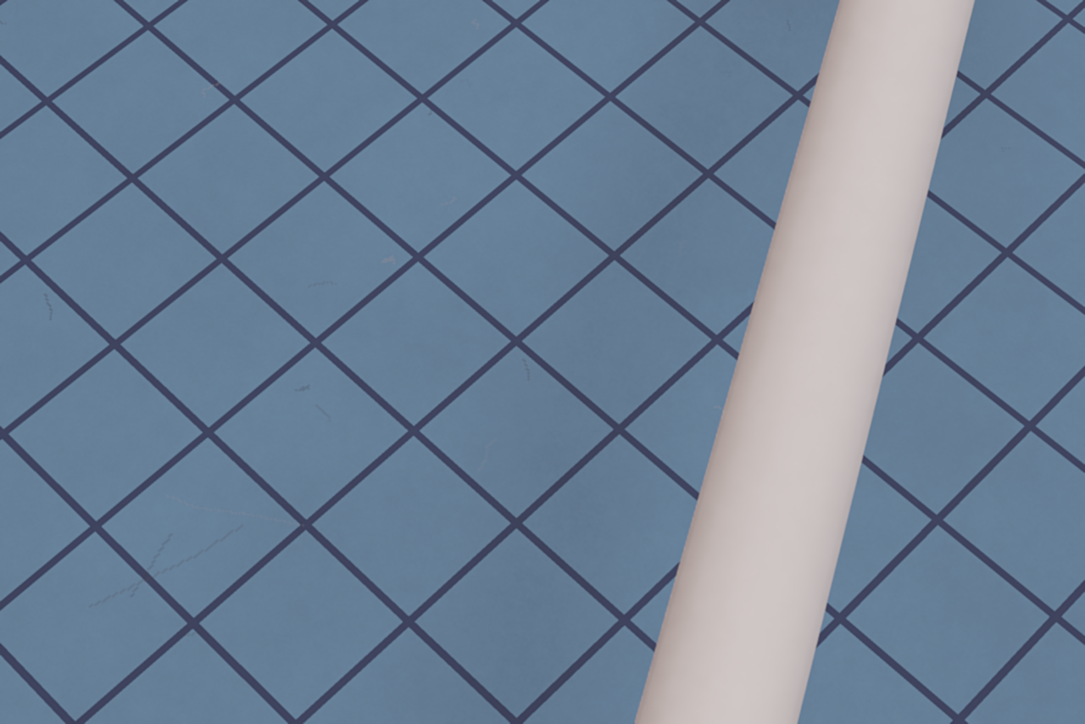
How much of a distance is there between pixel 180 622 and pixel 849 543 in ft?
0.490

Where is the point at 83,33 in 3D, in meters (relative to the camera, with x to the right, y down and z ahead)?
(-0.118, -0.084, 0.555)

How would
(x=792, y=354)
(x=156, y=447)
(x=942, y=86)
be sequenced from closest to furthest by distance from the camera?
(x=792, y=354), (x=942, y=86), (x=156, y=447)

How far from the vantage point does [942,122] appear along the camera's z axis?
28.3cm

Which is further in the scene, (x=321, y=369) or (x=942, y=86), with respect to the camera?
(x=321, y=369)

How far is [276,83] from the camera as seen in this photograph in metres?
0.546

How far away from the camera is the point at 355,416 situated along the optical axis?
49.9 cm

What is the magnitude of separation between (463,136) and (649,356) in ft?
0.255

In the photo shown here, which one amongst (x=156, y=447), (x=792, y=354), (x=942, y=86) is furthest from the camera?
(x=156, y=447)

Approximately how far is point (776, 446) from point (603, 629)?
0.744 ft

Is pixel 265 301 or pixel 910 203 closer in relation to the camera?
pixel 910 203

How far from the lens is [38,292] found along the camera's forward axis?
1.693 ft

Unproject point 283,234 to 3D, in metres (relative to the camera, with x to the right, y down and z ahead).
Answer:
(-0.063, -0.031, 0.524)

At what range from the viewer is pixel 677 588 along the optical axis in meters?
0.248

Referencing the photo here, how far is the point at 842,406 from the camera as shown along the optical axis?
0.256m

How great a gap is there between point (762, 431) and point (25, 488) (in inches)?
10.92

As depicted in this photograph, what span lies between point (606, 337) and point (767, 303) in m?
0.244

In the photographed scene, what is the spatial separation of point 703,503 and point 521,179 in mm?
286

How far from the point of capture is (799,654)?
0.243m

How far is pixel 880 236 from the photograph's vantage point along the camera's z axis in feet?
0.878

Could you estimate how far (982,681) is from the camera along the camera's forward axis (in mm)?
466

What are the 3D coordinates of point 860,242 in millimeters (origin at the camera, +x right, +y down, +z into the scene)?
(39, -15, 266)

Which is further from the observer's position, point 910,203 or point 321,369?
point 321,369
